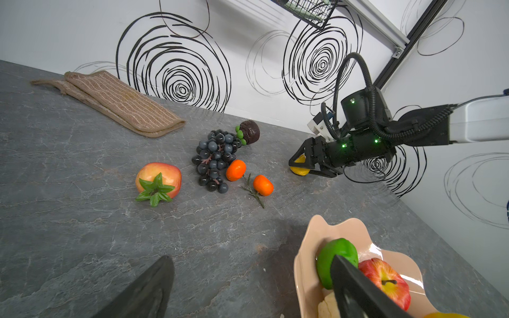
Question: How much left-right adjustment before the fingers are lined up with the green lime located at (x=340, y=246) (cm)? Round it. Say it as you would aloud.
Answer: Right by twelve centimetres

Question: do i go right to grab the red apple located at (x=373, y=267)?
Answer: Yes

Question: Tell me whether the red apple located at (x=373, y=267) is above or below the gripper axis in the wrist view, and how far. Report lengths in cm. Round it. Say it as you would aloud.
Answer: Down by fourteen centimetres

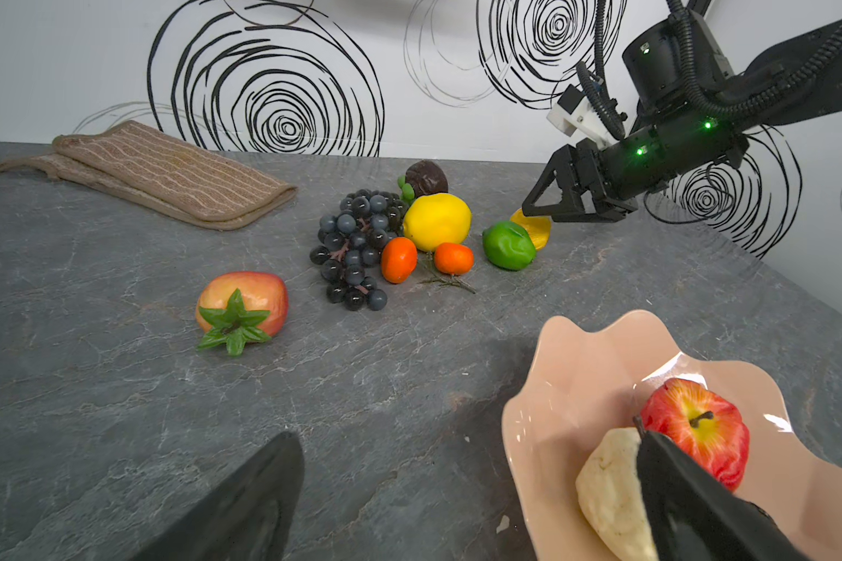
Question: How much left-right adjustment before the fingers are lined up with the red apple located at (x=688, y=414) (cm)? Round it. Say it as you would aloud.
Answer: Right by fifteen centimetres

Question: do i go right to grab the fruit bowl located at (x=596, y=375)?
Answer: Yes

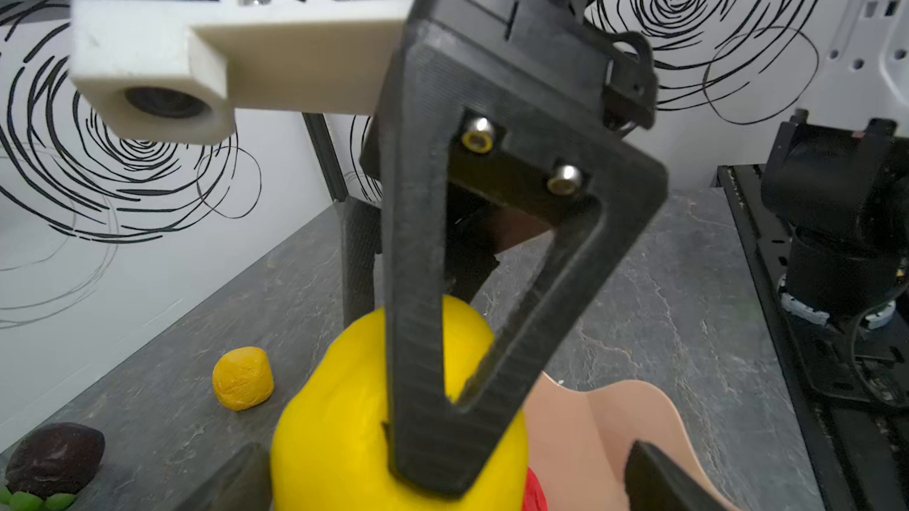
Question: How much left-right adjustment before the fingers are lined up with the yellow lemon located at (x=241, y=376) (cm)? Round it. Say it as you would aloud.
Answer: Left by twenty centimetres

